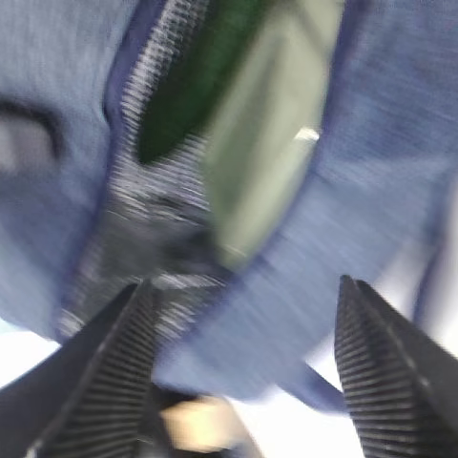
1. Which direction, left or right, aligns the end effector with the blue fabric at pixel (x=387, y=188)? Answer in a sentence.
The answer is right.
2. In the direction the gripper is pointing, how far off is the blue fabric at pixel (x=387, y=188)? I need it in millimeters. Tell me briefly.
Close to 54 millimeters.
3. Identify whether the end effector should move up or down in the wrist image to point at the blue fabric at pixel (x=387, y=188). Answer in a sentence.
Nudge it up.
